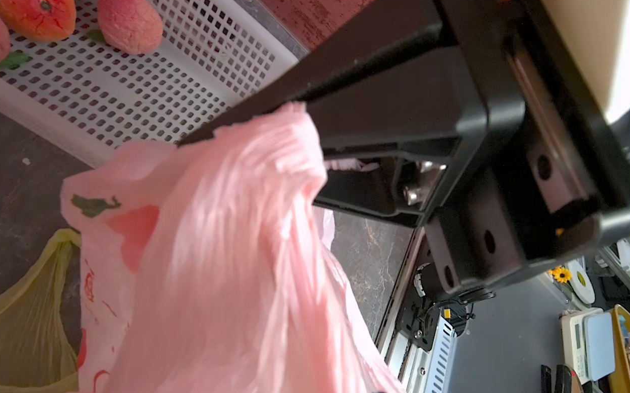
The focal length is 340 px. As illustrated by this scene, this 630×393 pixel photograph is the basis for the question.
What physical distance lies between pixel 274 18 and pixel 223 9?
0.255m

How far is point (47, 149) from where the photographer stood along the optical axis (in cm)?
38.9

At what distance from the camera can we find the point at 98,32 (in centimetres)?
47.1

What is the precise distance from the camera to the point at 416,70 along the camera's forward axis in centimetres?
8.1

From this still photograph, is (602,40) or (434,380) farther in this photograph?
(434,380)

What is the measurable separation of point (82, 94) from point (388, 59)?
0.439m

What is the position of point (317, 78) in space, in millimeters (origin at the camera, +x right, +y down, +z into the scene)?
(2, -29, 91)

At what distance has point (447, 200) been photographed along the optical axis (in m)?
0.105

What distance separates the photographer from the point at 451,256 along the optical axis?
0.347 ft

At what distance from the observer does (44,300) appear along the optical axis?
328mm

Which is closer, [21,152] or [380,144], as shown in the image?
[380,144]

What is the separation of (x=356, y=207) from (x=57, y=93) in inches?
16.72

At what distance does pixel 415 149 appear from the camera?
0.081 metres

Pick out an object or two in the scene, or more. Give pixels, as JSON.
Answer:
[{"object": "bag", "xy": [212, 312]}]

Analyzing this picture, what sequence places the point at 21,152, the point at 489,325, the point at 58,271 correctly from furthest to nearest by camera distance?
the point at 489,325 → the point at 21,152 → the point at 58,271

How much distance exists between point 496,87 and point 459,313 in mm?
564

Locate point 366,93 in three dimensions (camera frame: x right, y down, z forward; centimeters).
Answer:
(1.3, -2.4, 8.5)

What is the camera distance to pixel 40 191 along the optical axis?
0.371 metres
